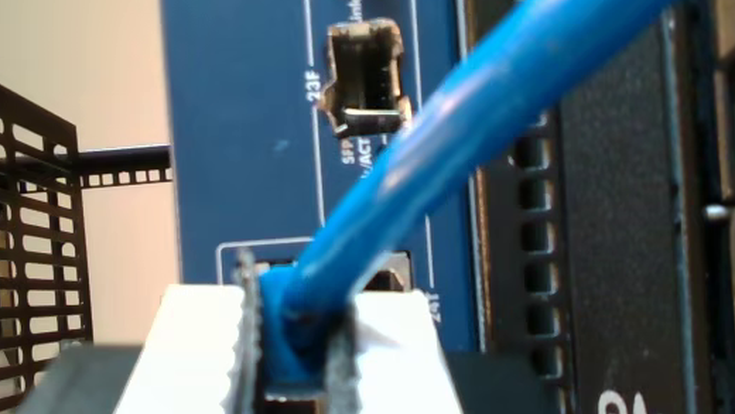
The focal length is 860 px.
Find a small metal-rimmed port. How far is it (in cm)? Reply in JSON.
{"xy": [366, 75], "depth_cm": 13.5}
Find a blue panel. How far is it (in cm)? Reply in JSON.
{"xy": [239, 122], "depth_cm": 13.4}
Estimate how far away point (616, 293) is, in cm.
12.2
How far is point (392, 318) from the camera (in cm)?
10.2
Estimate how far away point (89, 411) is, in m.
0.08
